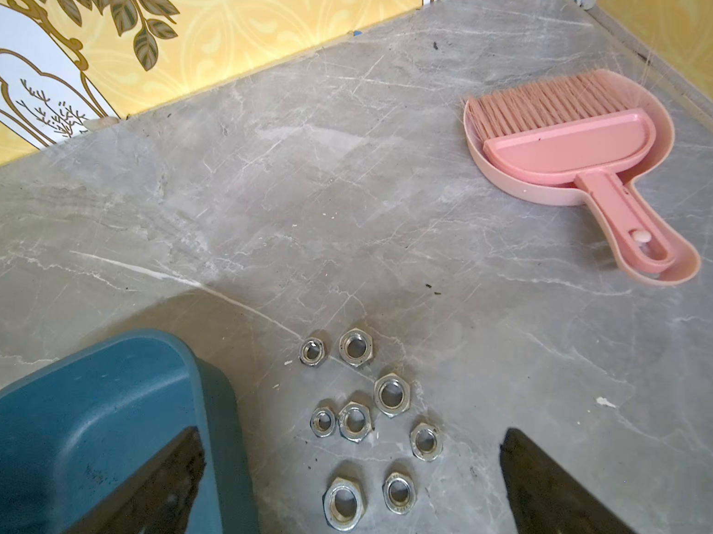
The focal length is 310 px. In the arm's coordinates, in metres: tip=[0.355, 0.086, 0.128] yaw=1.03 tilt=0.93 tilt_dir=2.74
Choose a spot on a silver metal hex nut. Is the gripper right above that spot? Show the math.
Silver metal hex nut: pixel (356, 343)
Where the gripper would land: (379, 437)
Error right in the picture ≈ -0.015 m
Error up in the picture ≈ 0.058 m
Picture right, in the arm's axes = (cos(yaw), sin(yaw)) = (cos(1.03), sin(1.03)) = (0.515, 0.857)
Picture up, in the arm's axes = (-sin(yaw), cos(yaw)) = (-0.857, 0.515)
Move = error right * picture right + error up * picture up = -0.015 * (0.515, 0.857) + 0.058 * (-0.857, 0.515) = (-0.057, 0.017) m
Target = tip + move = (0.355, 0.086) + (-0.057, 0.017) = (0.298, 0.103) m
Distance to move = sqrt((-0.057)^2 + 0.017^2) = 0.059 m
Lined up (within 0.02 m)? 0.059 >= 0.02, so no
